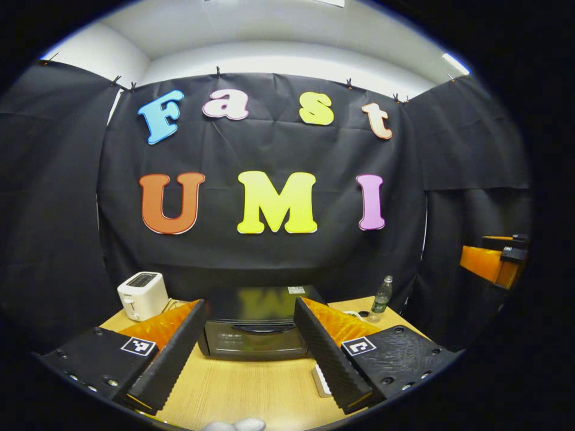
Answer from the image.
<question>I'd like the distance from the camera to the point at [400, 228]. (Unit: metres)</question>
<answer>0.826</answer>
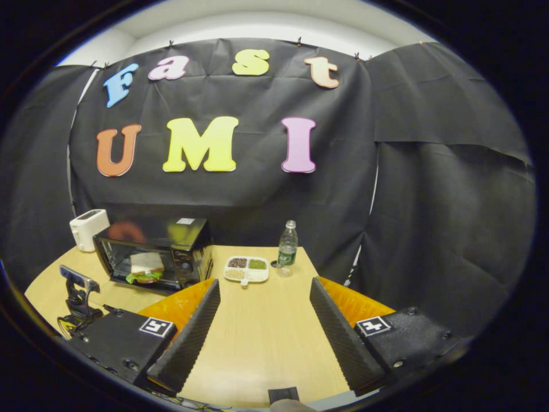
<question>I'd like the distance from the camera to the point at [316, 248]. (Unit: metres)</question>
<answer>0.954</answer>
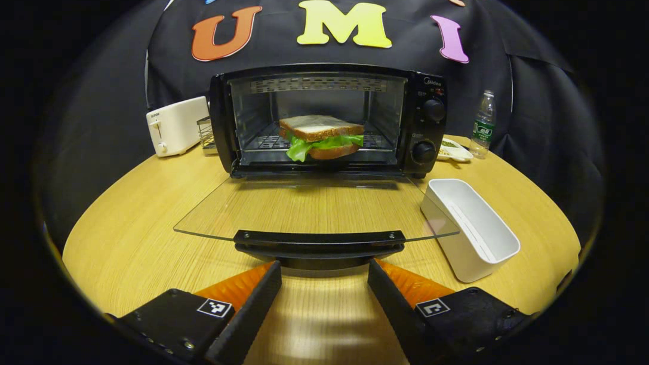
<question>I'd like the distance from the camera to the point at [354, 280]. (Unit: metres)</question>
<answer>0.149</answer>
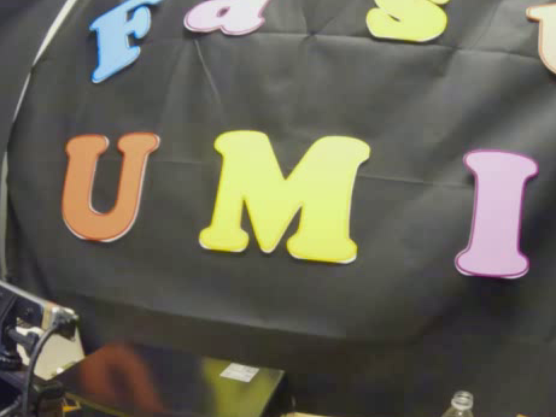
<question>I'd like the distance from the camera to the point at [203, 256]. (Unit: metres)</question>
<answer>0.849</answer>
